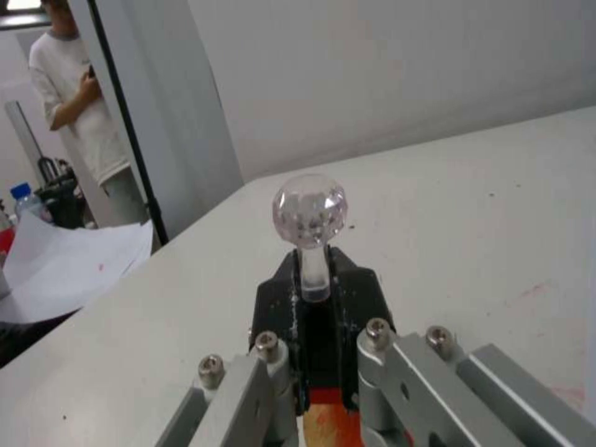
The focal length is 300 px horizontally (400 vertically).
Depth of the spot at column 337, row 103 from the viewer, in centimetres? 53
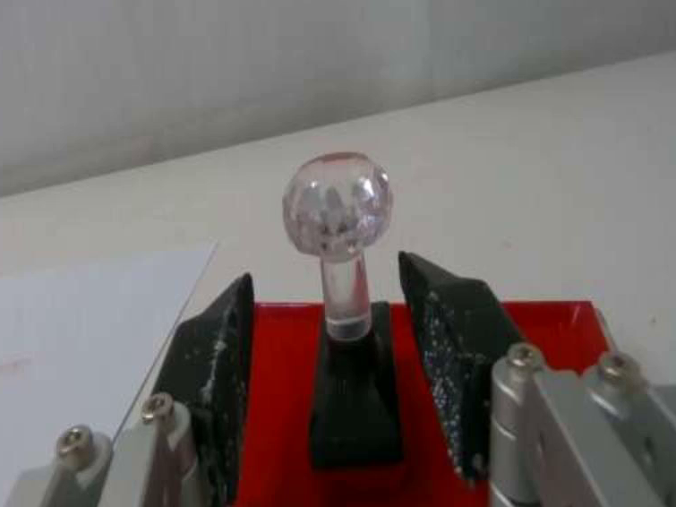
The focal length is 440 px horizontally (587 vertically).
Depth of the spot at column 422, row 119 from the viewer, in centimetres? 46
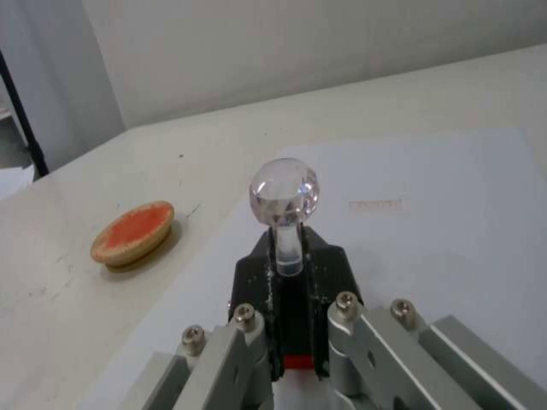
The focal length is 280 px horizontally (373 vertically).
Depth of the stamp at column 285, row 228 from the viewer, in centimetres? 11
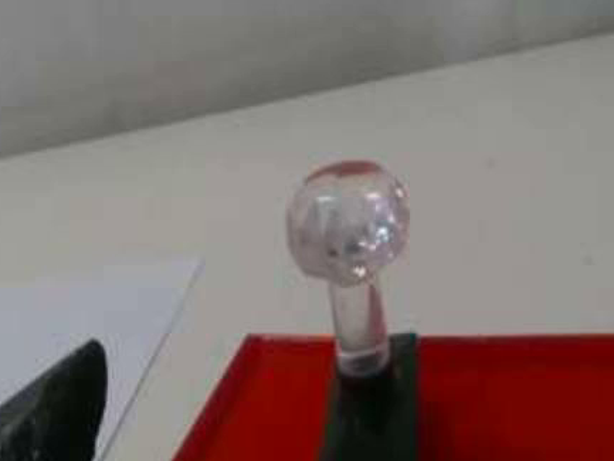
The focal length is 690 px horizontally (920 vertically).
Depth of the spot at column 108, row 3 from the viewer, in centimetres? 56
